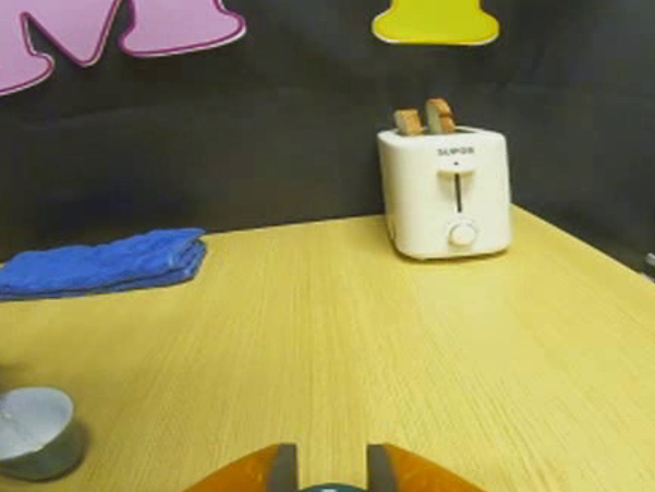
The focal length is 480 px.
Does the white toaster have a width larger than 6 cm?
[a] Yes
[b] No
a
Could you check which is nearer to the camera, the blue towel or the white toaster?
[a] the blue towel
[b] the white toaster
b
